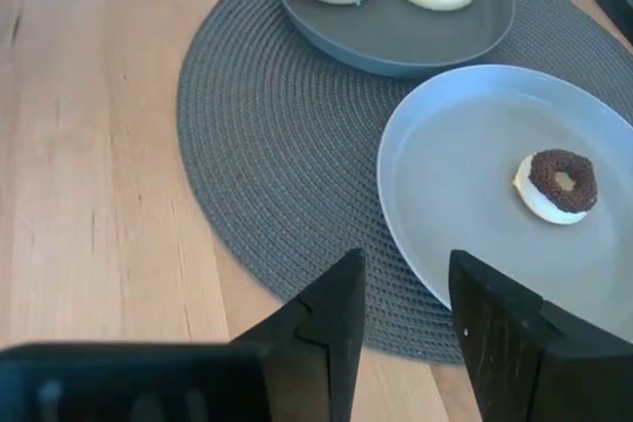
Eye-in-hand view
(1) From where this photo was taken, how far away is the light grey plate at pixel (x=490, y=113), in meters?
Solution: It's roughly 0.276 meters from the lens.
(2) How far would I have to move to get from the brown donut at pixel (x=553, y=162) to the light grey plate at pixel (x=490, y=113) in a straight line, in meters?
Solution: Close to 0.063 meters.
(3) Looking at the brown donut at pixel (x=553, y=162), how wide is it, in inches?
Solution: That'd be about 1.6 inches.
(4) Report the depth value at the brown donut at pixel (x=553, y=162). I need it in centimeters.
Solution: The camera is 23.7 centimeters from the brown donut at pixel (x=553, y=162).
